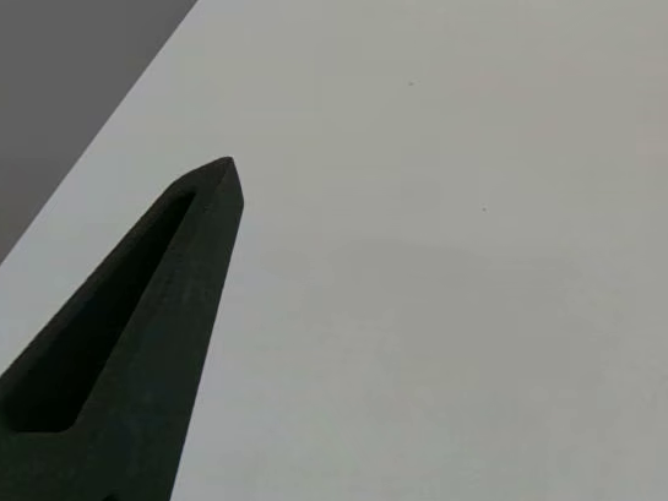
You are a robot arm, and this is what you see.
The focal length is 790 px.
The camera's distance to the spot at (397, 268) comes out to 40.2 cm.
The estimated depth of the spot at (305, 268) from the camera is 40.6 cm.
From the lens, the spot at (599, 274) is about 38.8 cm away.
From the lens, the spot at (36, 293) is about 40.7 cm away.
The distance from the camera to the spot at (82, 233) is 43.7 cm.
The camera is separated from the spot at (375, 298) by 38.9 cm.
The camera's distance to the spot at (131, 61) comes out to 82.9 cm.
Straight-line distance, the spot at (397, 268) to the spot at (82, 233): 16.3 cm.
